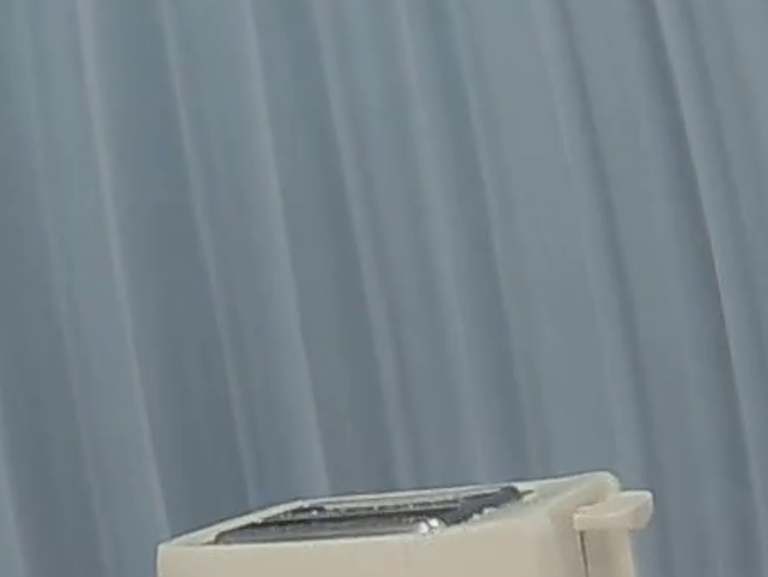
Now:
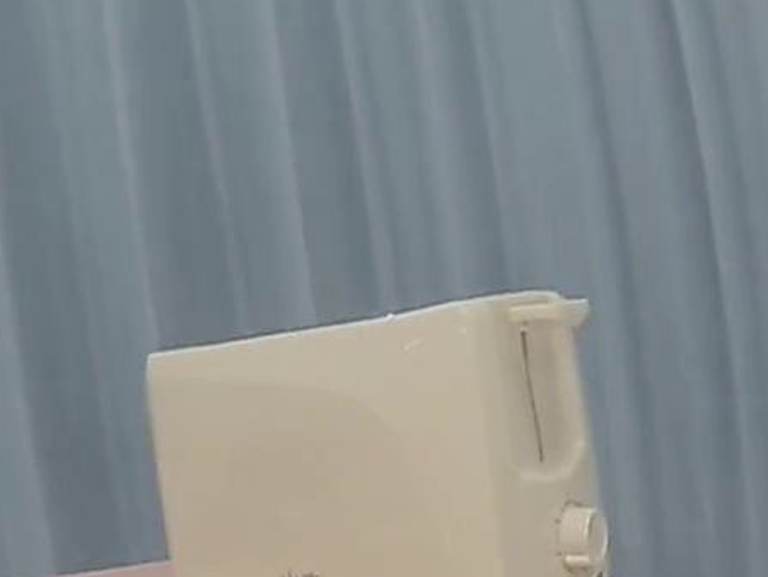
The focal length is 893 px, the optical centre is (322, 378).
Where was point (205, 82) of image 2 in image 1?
[198, 187]
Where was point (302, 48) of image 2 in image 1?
[299, 150]
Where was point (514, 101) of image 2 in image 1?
[518, 199]
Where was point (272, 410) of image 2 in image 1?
out of view
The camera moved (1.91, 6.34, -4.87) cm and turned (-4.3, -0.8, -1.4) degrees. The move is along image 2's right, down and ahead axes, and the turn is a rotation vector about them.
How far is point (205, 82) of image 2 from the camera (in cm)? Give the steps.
In image 1: (198, 187)
Lens distortion: too large to triangulate
Estimated depth ~ 116.1 cm
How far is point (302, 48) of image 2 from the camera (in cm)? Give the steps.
In image 1: (299, 150)
Lens distortion: too large to triangulate
Estimated depth ~ 115.4 cm
